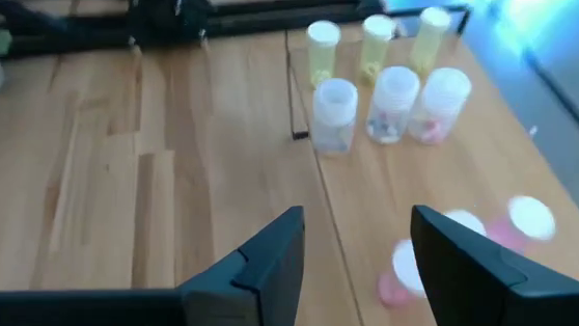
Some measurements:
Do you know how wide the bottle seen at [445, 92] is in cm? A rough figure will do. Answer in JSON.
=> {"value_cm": 5}
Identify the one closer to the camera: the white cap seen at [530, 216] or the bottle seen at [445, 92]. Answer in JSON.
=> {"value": "white cap"}
